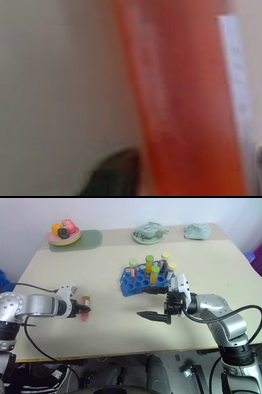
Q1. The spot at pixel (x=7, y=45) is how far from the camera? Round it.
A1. 10 cm.

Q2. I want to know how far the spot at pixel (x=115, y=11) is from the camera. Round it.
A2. 9 cm.

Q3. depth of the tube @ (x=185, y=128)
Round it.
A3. 8 cm.

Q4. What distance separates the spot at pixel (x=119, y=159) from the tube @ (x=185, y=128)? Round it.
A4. 2 cm.

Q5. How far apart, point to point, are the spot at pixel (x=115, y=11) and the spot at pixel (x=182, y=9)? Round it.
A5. 2 cm.

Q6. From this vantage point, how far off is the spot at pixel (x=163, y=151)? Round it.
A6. 9 cm.

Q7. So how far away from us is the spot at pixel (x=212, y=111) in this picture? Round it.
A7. 8 cm.

